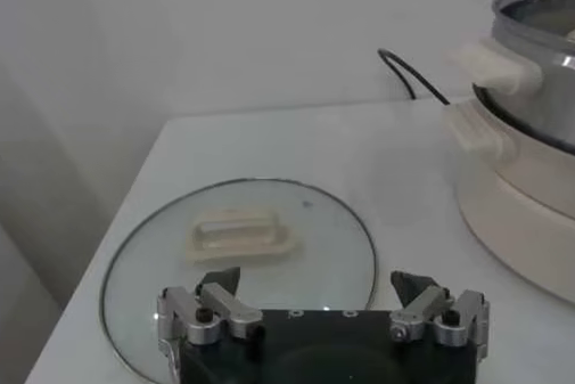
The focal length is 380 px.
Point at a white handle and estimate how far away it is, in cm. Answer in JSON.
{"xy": [503, 71], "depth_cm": 28.4}
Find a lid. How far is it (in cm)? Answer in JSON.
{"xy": [268, 226], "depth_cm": 37.4}
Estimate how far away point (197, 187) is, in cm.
51.3
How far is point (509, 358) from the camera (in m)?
0.306
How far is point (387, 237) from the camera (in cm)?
42.2
